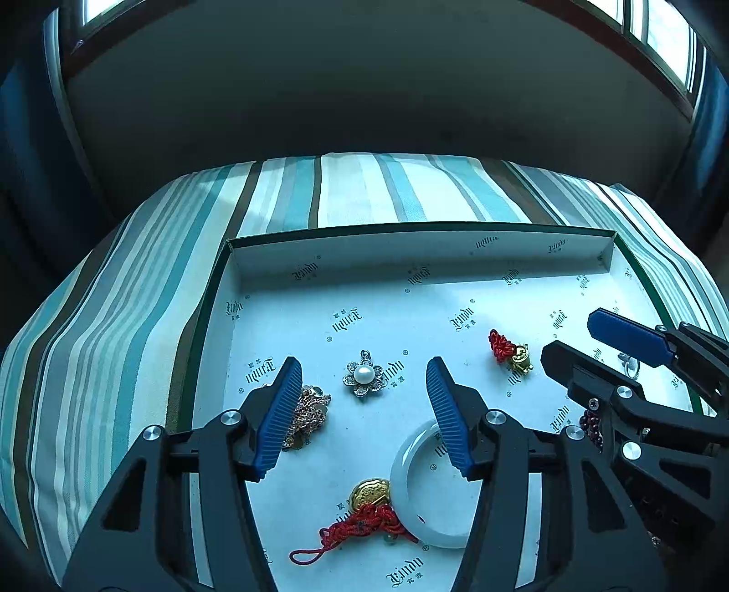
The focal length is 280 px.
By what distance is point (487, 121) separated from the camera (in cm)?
39.2

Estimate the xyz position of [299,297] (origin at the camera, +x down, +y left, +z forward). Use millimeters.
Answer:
(2, 43, 178)

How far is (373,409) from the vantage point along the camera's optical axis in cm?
13.5

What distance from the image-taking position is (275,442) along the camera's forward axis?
7.2cm

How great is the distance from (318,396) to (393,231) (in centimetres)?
10.8

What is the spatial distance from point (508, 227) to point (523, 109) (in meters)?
0.40

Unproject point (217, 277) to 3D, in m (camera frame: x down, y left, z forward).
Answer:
(-0.010, 0.088, 0.151)

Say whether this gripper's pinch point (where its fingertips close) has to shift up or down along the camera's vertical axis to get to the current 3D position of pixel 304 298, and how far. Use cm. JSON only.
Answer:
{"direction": "up", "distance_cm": 3.2}

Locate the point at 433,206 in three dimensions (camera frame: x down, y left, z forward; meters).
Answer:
(-0.082, -0.063, 0.244)

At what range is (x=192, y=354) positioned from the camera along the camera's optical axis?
0.384 ft

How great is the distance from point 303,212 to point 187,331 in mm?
148

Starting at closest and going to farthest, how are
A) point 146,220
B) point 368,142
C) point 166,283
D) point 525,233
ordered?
point 525,233
point 166,283
point 146,220
point 368,142

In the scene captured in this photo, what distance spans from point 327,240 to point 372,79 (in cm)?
36.1

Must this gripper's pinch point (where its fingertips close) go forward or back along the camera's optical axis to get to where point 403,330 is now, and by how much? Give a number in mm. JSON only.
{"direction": "forward", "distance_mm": 33}

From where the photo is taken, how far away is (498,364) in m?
0.15

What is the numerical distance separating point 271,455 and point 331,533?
6.3 cm

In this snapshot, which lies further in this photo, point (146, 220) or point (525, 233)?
point (146, 220)

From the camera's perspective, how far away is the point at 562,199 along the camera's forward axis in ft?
1.00

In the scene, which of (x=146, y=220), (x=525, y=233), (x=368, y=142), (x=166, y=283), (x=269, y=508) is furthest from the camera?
(x=368, y=142)

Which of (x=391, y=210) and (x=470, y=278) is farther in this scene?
(x=391, y=210)

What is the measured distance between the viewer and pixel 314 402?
133 millimetres

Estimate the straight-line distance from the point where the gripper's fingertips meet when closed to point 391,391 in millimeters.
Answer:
24

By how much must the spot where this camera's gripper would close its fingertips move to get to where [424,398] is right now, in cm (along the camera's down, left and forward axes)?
(2.0, -3.2, 0.8)

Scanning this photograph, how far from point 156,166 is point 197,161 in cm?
11.4

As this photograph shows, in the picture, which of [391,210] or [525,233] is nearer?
[525,233]

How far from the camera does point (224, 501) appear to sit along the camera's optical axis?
4.2 cm

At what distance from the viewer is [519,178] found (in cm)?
32.8
